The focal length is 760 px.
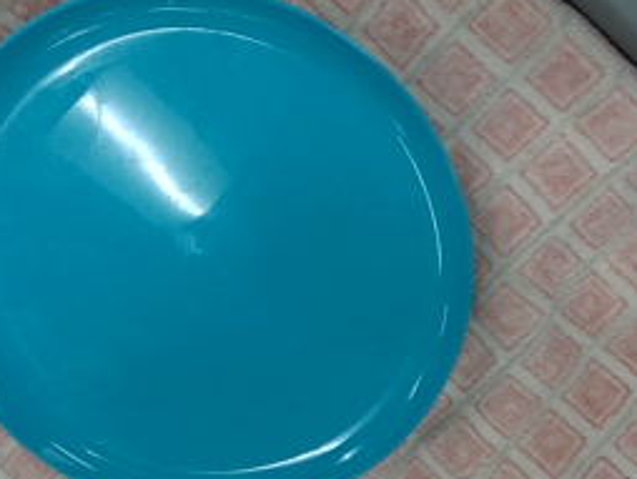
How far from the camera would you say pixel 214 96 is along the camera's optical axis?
0.781 feet

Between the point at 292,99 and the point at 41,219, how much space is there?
9.1 centimetres

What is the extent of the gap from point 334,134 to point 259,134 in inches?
0.93

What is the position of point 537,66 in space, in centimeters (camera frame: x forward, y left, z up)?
(22.9, -6.6, 5.2)

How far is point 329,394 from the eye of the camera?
0.259 m

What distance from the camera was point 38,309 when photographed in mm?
260

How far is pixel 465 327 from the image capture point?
0.244 meters

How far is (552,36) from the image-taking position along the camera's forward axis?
0.225m

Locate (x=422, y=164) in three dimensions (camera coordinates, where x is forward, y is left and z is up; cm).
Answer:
(23.4, -3.2, 2.3)

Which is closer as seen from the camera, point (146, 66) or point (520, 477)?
point (146, 66)

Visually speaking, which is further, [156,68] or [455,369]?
[455,369]

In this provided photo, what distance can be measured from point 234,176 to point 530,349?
4.41 inches

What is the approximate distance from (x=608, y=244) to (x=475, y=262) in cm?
4.2

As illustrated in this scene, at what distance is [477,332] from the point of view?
0.255 metres

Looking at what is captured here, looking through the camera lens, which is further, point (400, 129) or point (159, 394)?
point (159, 394)

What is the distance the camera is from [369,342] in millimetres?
253

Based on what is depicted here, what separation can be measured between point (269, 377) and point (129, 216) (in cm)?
7.1

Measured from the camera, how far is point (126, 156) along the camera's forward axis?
0.245m

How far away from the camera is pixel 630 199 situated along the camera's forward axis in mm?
240

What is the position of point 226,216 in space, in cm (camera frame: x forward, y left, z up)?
(24.7, 3.0, 0.7)

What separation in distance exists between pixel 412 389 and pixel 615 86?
0.372 ft
